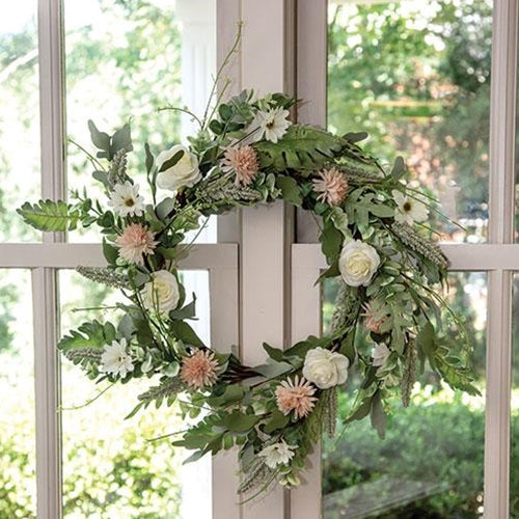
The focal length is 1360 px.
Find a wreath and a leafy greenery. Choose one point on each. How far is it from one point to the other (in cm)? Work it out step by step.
Wreath: at (348, 244), depth ≈ 170.5 cm
Leafy greenery: at (50, 215), depth ≈ 176.5 cm
Offset in the image plane ≈ 38.4 cm
Depth offset = 176.5 − 170.5 = 6.0 cm
Distance = √(offset in the image plane² + depth offset²) = √(38.4² + 6.0²) = 38.9 cm
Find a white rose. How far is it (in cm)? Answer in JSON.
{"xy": [358, 263], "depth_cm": 168.1}
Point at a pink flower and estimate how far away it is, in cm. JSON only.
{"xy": [296, 397], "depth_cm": 170.0}
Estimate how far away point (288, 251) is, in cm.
180.7
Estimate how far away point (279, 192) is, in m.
1.736
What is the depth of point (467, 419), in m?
1.840
